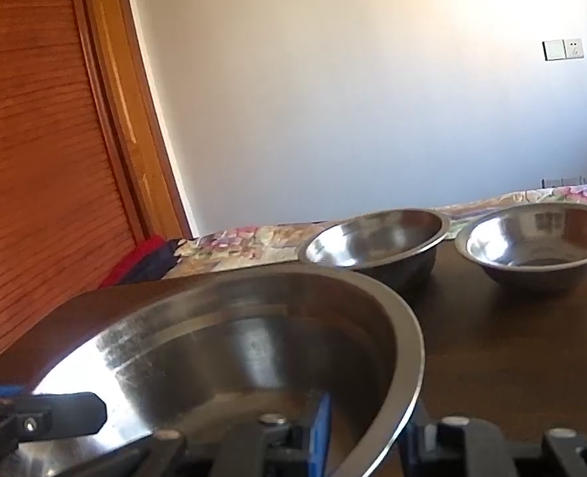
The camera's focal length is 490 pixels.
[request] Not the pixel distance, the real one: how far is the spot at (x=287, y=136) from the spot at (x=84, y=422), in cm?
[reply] 220.3 centimeters.
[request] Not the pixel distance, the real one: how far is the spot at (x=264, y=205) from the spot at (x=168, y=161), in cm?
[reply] 57.8 centimeters.
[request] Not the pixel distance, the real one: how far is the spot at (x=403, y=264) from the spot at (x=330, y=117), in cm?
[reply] 192.5 centimeters.
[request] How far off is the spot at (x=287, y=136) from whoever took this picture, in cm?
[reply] 229.7 centimeters.
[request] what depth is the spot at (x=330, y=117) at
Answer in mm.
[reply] 2193 millimeters.
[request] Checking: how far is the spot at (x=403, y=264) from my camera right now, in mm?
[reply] 357 millimeters.
